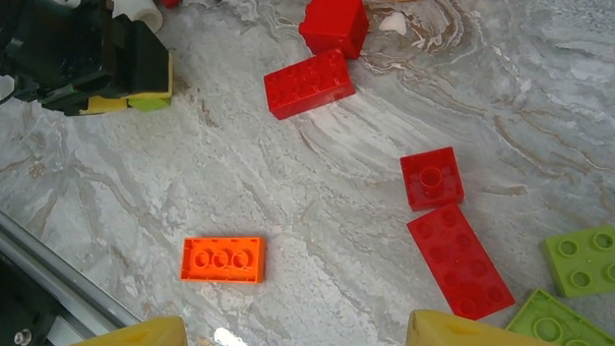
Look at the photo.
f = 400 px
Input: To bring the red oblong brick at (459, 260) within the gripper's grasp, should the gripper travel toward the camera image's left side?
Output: no
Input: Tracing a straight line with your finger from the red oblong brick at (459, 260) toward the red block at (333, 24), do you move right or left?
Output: left
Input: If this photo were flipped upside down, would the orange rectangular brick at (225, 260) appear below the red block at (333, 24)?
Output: no
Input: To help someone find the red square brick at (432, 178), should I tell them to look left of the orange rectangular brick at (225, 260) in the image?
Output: no
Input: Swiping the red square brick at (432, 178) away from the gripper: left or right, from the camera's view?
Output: right
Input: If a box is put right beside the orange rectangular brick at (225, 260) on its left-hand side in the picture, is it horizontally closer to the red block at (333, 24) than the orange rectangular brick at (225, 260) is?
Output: no
